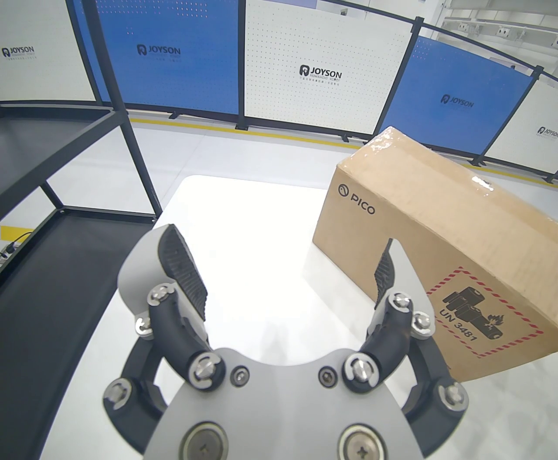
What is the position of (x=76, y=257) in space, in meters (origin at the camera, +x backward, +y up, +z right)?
(-0.572, -0.080, -0.608)

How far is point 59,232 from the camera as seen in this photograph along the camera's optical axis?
2.029 feet

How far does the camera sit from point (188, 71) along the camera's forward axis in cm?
191.9

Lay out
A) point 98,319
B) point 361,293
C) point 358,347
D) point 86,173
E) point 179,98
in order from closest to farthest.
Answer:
point 358,347 < point 361,293 < point 98,319 < point 86,173 < point 179,98

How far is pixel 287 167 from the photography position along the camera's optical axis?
187.8cm

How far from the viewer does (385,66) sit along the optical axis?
188.3 centimetres

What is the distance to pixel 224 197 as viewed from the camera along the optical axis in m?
0.466

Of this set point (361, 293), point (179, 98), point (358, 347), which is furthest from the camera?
point (179, 98)

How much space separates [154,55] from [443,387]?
272.6 centimetres

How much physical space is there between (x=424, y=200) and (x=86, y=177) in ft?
6.488

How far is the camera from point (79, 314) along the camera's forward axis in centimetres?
47.1

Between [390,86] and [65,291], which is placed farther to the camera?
[390,86]

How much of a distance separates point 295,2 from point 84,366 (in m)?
2.447

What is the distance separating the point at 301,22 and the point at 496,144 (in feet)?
8.663

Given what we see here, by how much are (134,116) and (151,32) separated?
82.8 cm

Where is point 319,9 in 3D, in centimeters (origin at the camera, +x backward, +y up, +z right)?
(-160.7, 183.8, 28.4)

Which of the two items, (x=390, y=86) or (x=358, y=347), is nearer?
(x=358, y=347)

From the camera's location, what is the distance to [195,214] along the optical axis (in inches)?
16.42

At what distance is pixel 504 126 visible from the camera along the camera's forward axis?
2182 mm

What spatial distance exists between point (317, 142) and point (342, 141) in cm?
34.6

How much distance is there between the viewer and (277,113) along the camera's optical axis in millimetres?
2220

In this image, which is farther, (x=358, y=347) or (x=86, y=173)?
(x=86, y=173)

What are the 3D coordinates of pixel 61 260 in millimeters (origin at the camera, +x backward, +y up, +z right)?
(-558, -86, -643)
